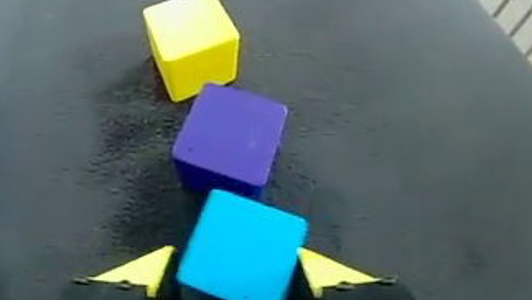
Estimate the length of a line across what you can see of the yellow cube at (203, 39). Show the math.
Physical span ≈ 3.3 cm
Opposite edges: (154, 59), (235, 27)
Apparent span = √((235 - 154)² + (59 - 27)²) = 87 px
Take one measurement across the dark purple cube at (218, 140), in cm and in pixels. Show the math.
Physical span ≈ 3.1 cm
Opposite edges: (181, 128), (273, 159)
Apparent span = √((273 - 181)² + (159 - 128)²) = 97 px
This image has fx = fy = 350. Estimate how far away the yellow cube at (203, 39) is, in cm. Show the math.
Depth = focal length × physical span / apparent span = 350 × 3.3 / 87 = 13.3 cm
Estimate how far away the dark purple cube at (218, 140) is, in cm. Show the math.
Depth = focal length × physical span / apparent span = 350 × 3.1 / 97 = 11.2 cm
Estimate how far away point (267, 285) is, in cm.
8.8
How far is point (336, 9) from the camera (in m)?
0.18
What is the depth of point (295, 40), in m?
0.17
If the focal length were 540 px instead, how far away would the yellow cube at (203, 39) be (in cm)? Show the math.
Depth = focal length × physical span / apparent span = 540 × 3.3 / 87 = 20.5 cm
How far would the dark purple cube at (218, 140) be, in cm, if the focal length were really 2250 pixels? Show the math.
Depth = focal length × physical span / apparent span = 2250 × 3.1 / 97 = 71.9 cm
